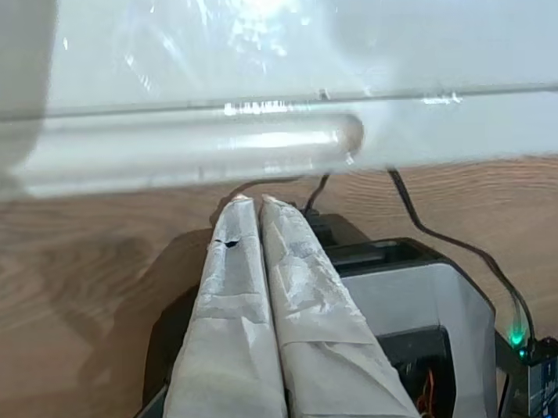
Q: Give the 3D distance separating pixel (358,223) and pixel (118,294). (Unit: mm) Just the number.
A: 421
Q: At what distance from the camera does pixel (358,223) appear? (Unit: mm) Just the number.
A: 893
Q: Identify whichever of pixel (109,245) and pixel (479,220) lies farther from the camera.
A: pixel (479,220)
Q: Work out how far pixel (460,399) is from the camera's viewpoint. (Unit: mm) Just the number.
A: 734
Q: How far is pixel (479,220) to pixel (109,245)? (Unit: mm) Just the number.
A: 658
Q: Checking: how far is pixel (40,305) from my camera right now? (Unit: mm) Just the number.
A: 752
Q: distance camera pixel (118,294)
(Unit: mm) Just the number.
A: 789
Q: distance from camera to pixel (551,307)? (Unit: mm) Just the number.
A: 1114
